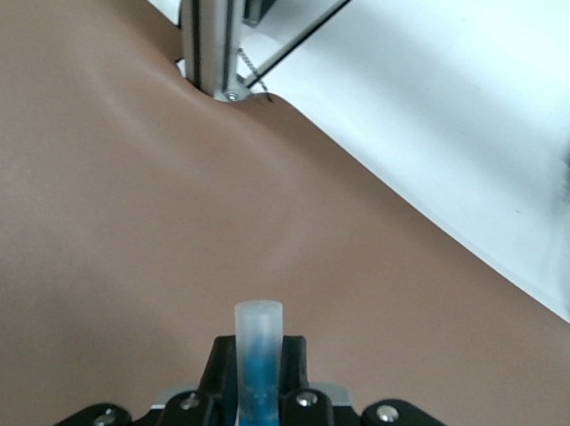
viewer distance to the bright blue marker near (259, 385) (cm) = 15
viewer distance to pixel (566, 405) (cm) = 43
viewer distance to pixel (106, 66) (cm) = 48
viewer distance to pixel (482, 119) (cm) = 55
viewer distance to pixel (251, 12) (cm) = 53
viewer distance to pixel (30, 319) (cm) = 39
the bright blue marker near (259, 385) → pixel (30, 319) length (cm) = 31
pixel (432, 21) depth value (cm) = 60
